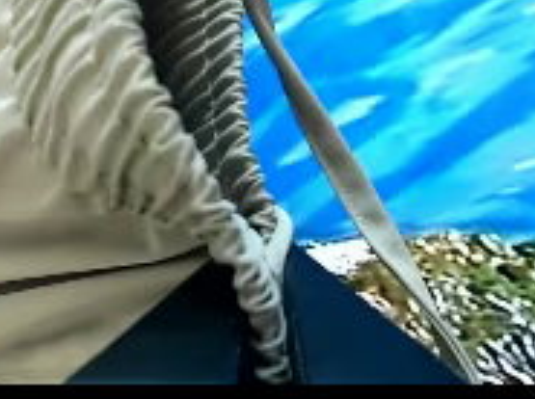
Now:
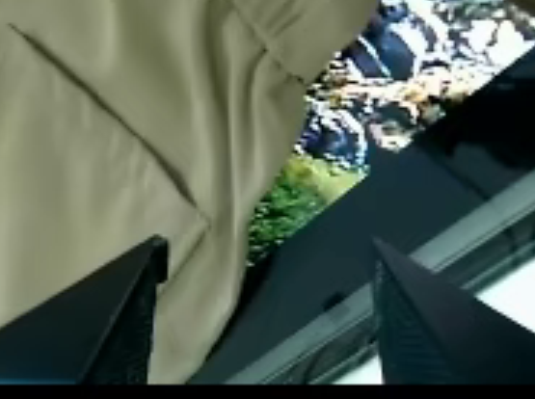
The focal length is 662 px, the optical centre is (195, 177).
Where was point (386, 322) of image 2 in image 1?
on the gripper
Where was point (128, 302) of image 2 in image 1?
on the gripper
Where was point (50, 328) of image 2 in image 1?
on the gripper
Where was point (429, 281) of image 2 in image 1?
on the gripper
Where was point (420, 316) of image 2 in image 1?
on the gripper
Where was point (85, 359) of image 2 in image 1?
on the gripper
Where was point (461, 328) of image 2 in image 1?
on the gripper
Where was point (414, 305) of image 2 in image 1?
on the gripper
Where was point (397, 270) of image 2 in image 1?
on the gripper
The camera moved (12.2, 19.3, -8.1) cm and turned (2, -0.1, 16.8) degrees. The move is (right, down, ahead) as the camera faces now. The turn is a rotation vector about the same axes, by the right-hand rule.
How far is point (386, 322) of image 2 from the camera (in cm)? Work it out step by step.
Match in image 1: it moves with the camera, so can't triangulate
Depth by eye: about 14.5 cm
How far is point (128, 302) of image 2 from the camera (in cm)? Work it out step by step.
Match in image 1: it moves with the camera, so can't triangulate
Depth by eye: about 13.2 cm
